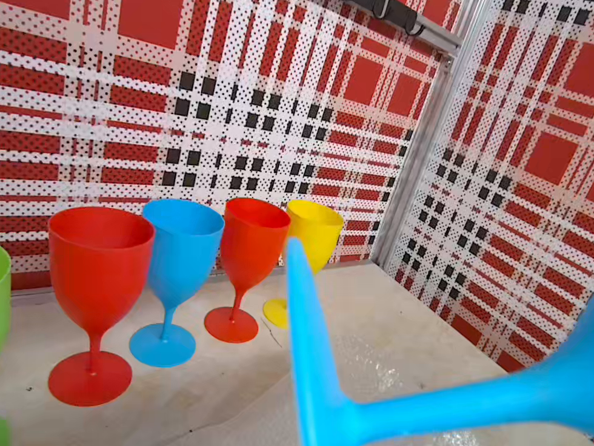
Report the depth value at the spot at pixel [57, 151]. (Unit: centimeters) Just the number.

53.5

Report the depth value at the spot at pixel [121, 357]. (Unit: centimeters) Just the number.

48.9

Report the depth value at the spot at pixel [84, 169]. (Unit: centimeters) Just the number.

56.2

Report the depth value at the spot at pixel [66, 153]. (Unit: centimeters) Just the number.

54.3

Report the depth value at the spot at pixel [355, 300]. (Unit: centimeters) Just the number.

73.8

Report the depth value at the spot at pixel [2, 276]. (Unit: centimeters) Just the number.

31.3

